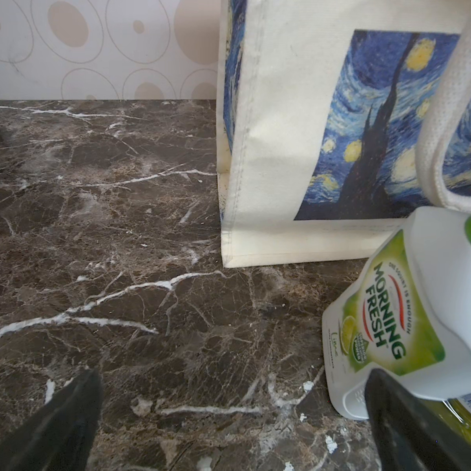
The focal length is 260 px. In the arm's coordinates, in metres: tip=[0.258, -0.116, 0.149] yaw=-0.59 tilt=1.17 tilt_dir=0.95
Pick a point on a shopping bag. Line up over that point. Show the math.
Shopping bag: pixel (388, 106)
Where the gripper would land: (217, 431)
Error right in the image ~ 0.102 m
Error up in the image ~ 0.151 m
Image right, in the arm's axes = (cos(yaw), sin(yaw)) = (cos(-0.59), sin(-0.59)) = (0.831, -0.556)
Image up, in the arm's axes = (-sin(yaw), cos(yaw)) = (0.556, 0.831)
Move = error right * image right + error up * image up = 0.102 * (0.831, -0.556) + 0.151 * (0.556, 0.831) = (0.169, 0.069) m
New position = tip + move = (0.258, -0.116) + (0.169, 0.069) = (0.427, -0.047) m
Length of the move = sqrt(0.169**2 + 0.069**2) = 0.183 m
Lined up before moving (within 0.02 m)? 0.183 >= 0.02, so no
